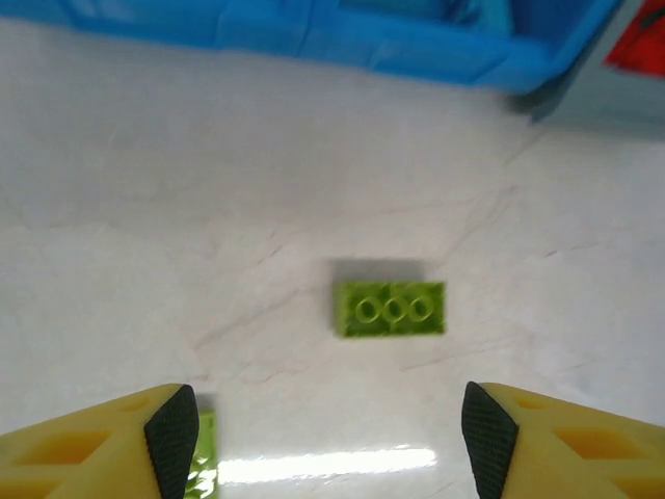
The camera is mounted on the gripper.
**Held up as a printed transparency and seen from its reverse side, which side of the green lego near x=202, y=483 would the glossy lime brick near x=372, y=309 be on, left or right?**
left

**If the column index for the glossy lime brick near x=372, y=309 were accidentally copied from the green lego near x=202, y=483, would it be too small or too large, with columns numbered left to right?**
too small

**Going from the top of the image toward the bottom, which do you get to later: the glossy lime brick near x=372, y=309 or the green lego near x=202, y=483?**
the green lego

